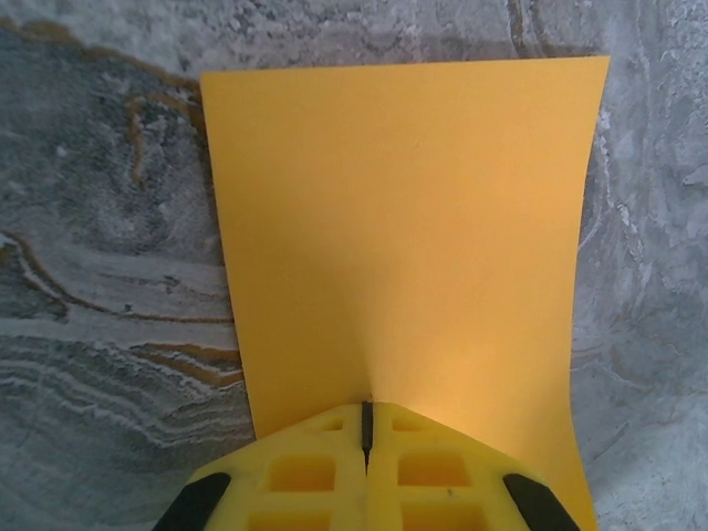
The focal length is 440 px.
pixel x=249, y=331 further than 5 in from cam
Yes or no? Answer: no
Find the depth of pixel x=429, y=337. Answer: 4 in
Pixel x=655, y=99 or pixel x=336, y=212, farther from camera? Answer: pixel x=655, y=99
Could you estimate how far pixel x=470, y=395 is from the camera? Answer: 4 in
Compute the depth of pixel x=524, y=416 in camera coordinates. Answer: 5 in
